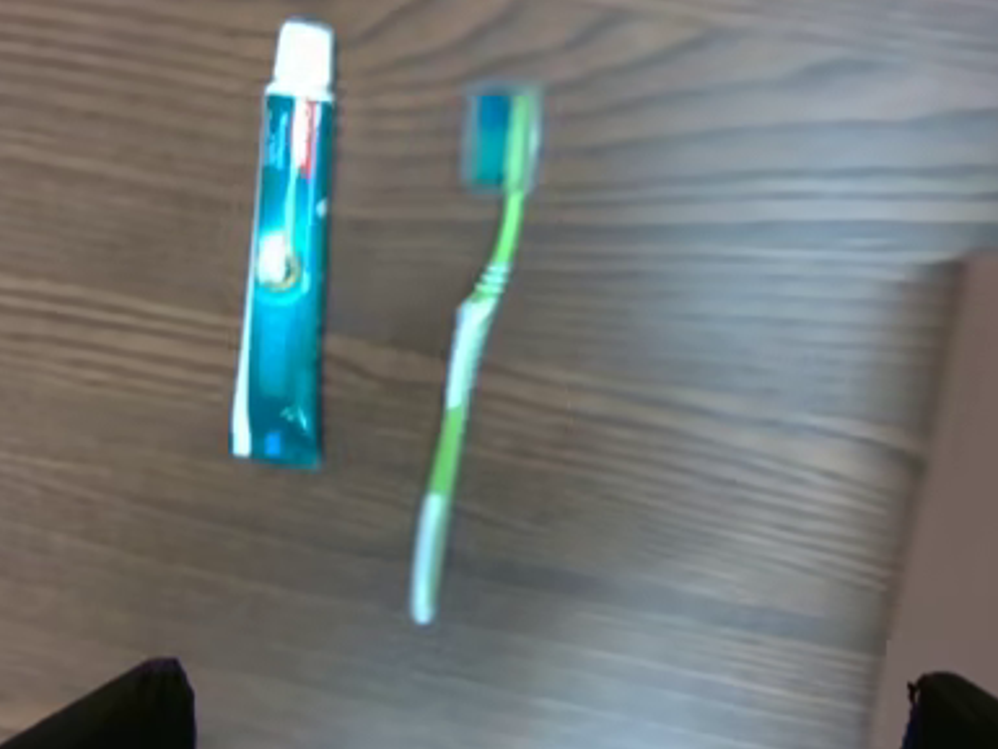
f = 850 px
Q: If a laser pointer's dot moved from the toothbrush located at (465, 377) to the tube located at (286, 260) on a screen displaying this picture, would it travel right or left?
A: left
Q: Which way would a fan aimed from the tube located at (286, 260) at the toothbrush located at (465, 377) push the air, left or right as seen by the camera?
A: right
